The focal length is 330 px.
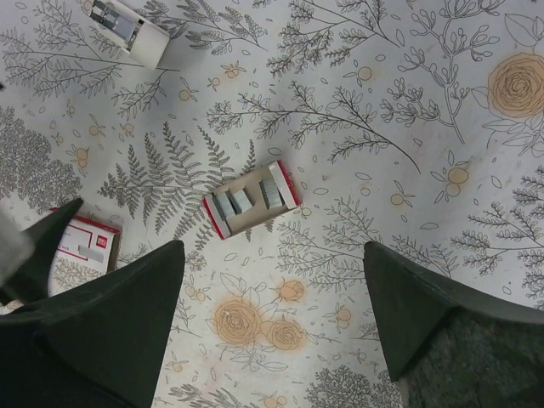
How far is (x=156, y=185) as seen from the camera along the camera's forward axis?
0.900ft

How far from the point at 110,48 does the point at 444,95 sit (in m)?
0.254

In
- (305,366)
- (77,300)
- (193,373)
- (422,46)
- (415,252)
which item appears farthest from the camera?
(193,373)

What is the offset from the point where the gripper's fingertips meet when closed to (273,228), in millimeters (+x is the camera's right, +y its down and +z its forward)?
(-1, -3, 109)

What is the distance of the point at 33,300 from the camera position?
0.579 feet

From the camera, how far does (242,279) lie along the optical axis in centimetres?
27.2

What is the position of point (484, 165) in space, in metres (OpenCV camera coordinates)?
(0.139, -0.028, 0.220)

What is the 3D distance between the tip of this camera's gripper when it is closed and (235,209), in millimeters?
112

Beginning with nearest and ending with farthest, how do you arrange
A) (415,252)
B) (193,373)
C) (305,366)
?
(415,252) < (305,366) < (193,373)

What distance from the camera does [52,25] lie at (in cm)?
27.1

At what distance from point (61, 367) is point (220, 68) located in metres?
0.227

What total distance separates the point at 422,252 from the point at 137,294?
20.2 cm

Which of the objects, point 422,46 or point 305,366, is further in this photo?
point 305,366

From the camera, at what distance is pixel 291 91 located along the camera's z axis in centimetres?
23.9

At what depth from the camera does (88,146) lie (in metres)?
0.282

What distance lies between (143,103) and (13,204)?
16.9 centimetres

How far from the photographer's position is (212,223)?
26.9 centimetres

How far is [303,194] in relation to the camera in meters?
0.249

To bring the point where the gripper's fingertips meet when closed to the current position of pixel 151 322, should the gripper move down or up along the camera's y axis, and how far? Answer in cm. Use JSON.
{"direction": "down", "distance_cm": 2.0}

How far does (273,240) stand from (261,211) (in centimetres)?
2.5

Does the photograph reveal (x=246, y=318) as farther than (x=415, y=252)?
Yes

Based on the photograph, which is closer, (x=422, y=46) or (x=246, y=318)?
(x=422, y=46)

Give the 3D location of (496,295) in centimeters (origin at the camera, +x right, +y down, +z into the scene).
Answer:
(15.6, 6.2, 23.1)

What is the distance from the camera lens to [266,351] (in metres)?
0.278

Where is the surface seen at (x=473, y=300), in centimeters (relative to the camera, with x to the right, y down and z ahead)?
(4.8, 2.3, 8.0)

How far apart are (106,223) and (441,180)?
27.2 cm

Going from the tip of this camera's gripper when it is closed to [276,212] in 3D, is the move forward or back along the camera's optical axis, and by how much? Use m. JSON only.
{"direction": "forward", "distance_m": 0.105}
